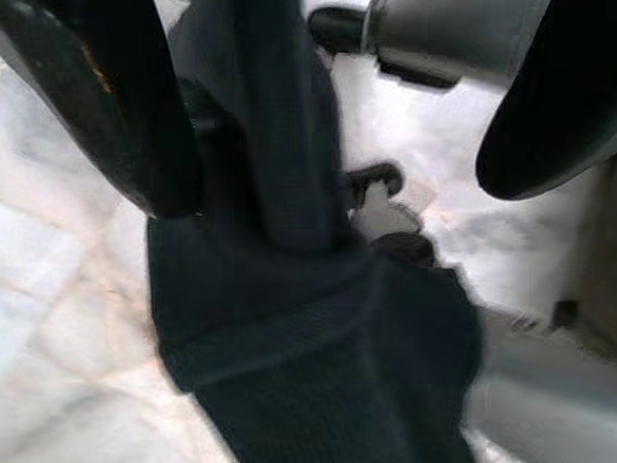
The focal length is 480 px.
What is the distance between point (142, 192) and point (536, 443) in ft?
0.99

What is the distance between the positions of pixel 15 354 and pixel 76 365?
0.11 metres

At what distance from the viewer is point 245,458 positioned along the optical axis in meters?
0.12

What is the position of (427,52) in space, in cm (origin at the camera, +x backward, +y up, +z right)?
(-35.7, 13.4, 8.9)

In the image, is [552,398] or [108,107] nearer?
[108,107]

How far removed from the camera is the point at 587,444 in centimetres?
27.5

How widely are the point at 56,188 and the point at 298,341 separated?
2.575 ft

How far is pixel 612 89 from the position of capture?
0.221 ft

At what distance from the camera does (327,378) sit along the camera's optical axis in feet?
0.37

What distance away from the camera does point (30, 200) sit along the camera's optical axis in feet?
2.55

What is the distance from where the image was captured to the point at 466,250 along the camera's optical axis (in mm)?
910

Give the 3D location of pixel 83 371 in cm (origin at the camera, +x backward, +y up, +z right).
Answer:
(-90.7, -26.1, -42.0)

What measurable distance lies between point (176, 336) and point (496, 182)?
0.262 feet

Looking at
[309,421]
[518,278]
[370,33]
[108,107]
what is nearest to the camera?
[108,107]

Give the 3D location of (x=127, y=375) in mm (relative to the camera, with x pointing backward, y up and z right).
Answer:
(-923, -272, -342)

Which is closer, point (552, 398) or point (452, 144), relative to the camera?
point (552, 398)

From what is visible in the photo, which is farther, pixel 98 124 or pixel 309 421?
pixel 309 421

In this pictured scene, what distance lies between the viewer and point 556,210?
0.92 meters

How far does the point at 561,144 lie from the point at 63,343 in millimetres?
959

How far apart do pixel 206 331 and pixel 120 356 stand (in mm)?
885

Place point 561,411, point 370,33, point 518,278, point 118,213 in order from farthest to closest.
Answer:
1. point 518,278
2. point 118,213
3. point 370,33
4. point 561,411

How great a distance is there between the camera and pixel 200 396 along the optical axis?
117mm

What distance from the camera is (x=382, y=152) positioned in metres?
0.80
